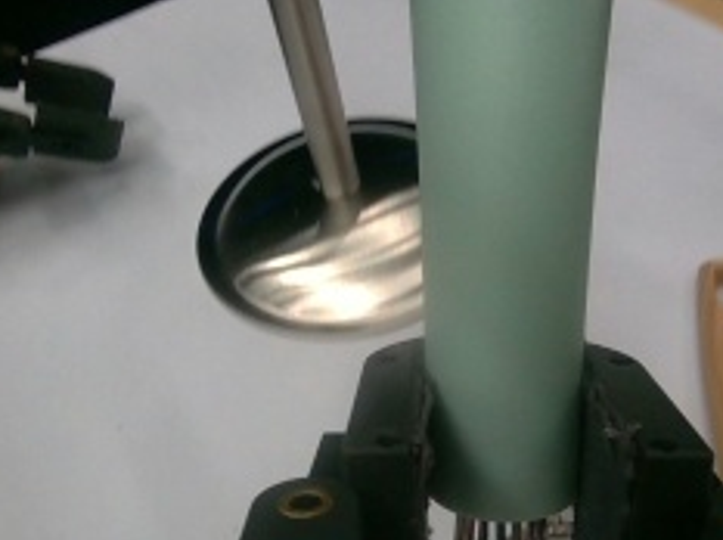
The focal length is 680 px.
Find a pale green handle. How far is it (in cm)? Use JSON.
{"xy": [507, 51], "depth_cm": 7.4}
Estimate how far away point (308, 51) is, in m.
0.252
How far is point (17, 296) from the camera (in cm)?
31.8
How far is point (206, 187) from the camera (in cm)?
34.9
